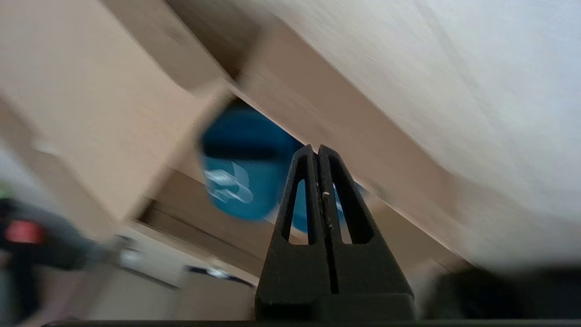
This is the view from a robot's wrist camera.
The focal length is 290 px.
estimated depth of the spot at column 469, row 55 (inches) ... 11.0
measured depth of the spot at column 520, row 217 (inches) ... 16.9
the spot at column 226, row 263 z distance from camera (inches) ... 18.4
